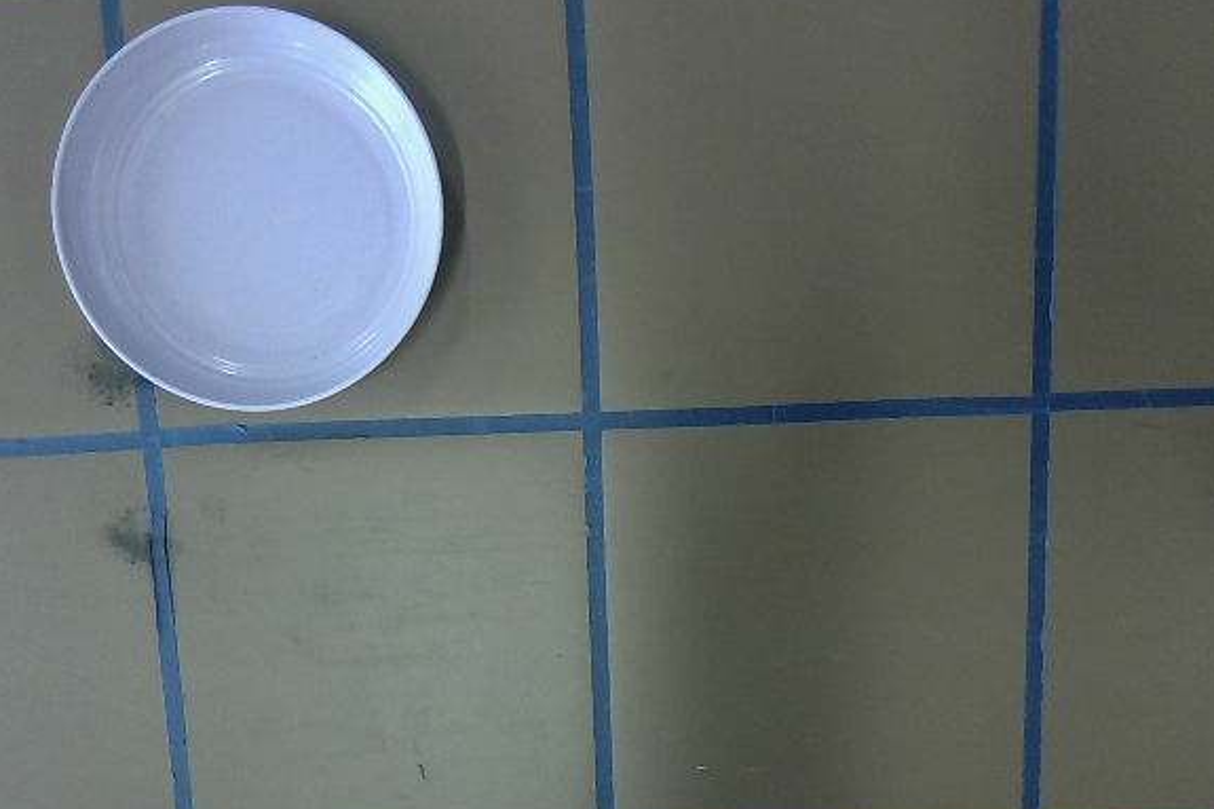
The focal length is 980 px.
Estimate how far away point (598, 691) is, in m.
0.546
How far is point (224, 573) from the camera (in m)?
0.541
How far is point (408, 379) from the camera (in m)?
0.527
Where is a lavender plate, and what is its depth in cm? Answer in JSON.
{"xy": [248, 203], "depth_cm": 51.4}
